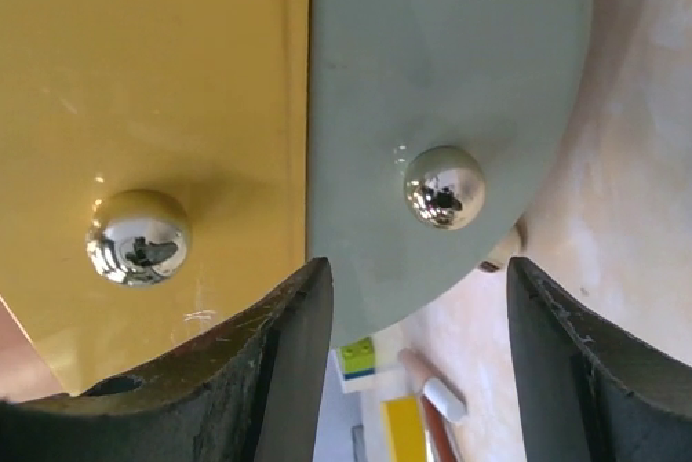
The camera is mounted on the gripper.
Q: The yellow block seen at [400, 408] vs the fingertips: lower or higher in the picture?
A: Lower
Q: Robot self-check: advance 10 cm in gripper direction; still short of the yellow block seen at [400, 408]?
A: No
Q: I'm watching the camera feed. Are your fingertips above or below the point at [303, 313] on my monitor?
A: Above
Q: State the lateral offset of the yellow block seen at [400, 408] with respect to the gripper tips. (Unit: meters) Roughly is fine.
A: Left 0.02 m
